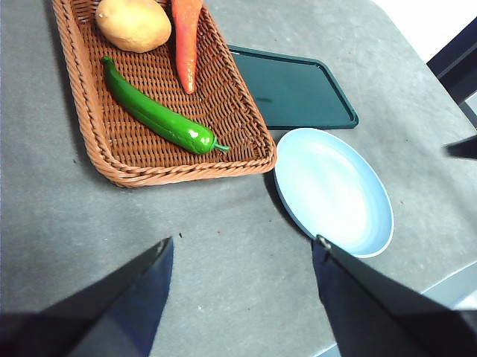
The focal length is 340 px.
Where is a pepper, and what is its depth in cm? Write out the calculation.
Position in the image: (158, 116)
Edge pixels: (104, 75), (210, 151)
Span in pixels = sqrt((210 - 104)**2 + (151 - 75)**2) = 130 px
Physical span ~ 13.8 cm
Depth = focal length * physical span / span in pixels = 340 * 13.8 / 130 = 36.1 cm
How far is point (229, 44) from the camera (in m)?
0.540
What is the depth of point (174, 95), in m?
0.413
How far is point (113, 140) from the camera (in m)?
0.338
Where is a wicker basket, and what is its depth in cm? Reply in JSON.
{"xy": [246, 142], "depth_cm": 39.0}
